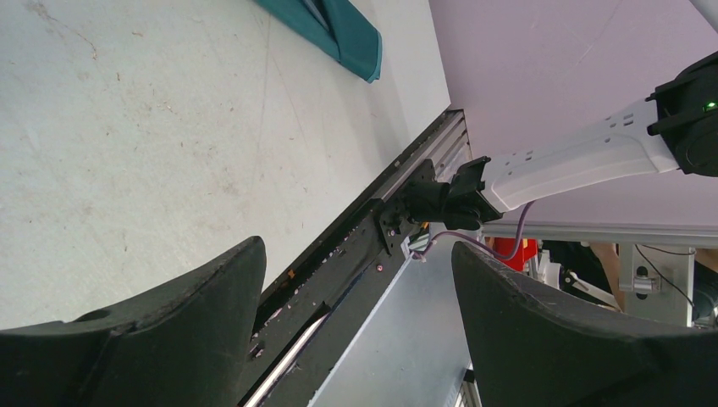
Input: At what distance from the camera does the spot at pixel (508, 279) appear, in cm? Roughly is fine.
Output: 10 centimeters
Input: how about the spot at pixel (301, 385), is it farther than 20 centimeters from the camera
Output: yes
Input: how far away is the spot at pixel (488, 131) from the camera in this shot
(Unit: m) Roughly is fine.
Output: 0.80 meters
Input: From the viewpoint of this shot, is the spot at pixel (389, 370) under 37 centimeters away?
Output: no
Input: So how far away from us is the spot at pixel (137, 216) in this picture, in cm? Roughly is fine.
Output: 27 centimeters
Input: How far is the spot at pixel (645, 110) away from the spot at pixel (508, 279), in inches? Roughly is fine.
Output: 14 inches
